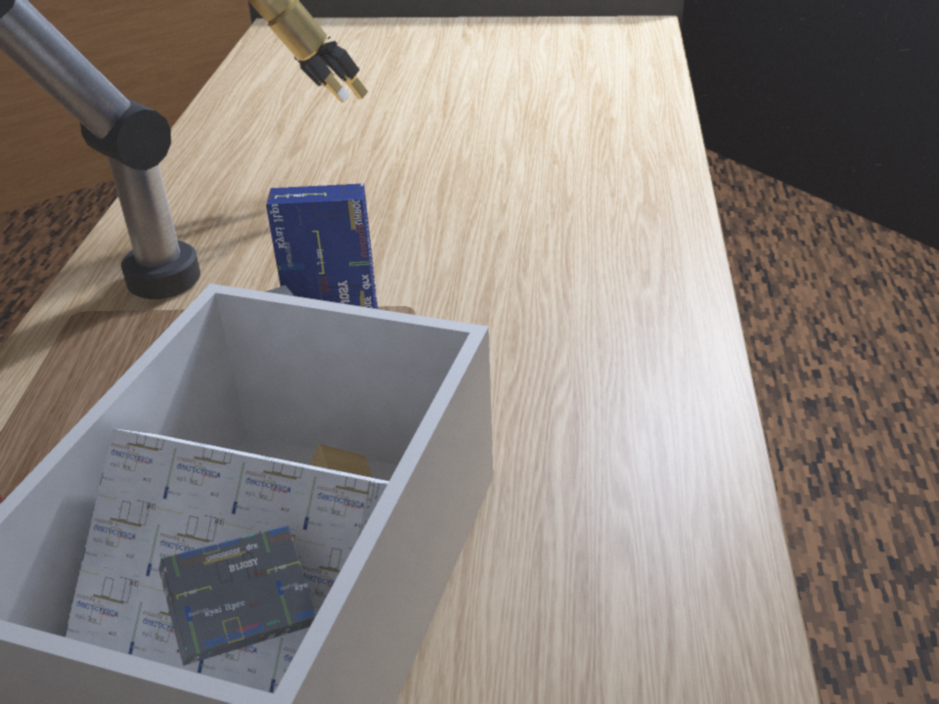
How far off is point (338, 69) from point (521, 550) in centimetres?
72.5

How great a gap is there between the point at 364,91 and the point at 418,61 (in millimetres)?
492

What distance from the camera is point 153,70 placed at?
335.3 cm

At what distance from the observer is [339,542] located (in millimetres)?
699

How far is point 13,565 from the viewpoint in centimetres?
69.4

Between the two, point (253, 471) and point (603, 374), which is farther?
point (603, 374)

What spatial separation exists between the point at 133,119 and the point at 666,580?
72.0cm

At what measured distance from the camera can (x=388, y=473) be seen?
94.3cm

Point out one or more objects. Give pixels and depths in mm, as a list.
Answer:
- box (236, 594): 656 mm

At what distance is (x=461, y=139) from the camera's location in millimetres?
1528

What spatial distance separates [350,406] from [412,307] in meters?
0.267

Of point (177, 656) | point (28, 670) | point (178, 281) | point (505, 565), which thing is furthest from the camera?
point (178, 281)

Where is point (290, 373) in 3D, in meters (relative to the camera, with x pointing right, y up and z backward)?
(-0.162, -0.019, -0.924)

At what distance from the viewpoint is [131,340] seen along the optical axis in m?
1.136

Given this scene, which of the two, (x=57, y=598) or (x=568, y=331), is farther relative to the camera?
(x=568, y=331)

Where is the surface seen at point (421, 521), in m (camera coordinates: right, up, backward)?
(-0.035, -0.123, -0.739)

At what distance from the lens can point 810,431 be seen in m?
2.288

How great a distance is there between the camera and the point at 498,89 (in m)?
1.677
